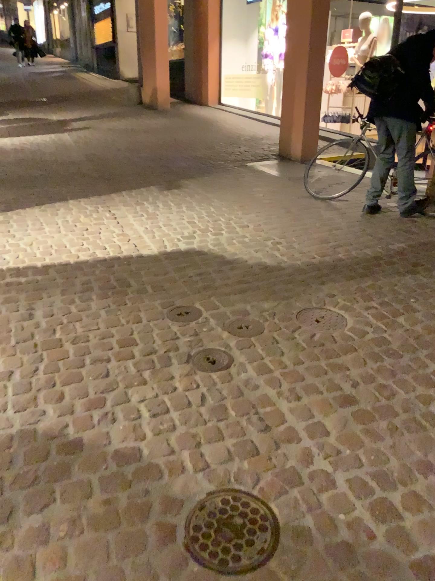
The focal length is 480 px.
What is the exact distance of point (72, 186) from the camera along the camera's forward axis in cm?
477

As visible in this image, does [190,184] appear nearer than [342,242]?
No

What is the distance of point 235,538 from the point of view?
1.44 metres

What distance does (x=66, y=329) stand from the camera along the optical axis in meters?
2.45

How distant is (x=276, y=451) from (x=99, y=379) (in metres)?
0.83

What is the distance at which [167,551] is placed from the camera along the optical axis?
1.39 metres

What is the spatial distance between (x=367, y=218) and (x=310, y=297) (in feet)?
5.58

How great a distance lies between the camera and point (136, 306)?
2.71 m

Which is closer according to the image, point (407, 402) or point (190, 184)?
point (407, 402)

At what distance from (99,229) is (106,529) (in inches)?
106

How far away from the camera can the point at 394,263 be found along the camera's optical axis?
131 inches

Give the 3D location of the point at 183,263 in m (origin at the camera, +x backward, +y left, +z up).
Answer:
(-3.28, 0.22, 0.14)

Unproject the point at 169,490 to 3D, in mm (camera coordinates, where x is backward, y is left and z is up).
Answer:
(-1580, 153, -674)

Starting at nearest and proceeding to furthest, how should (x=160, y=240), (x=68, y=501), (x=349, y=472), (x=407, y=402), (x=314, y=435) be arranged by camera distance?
1. (x=68, y=501)
2. (x=349, y=472)
3. (x=314, y=435)
4. (x=407, y=402)
5. (x=160, y=240)

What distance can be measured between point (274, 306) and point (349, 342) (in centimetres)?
50

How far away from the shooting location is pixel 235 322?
8.49 feet

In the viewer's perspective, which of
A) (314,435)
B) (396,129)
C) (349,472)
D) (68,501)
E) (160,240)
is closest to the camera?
(68,501)

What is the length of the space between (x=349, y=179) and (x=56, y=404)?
3.80m

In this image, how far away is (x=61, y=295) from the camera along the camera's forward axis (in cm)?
279

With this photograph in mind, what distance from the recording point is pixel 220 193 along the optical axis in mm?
4727

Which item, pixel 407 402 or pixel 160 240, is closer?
pixel 407 402

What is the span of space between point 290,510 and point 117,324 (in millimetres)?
1345

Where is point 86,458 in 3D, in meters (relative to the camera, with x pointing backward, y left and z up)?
(-1.68, 0.46, -0.61)
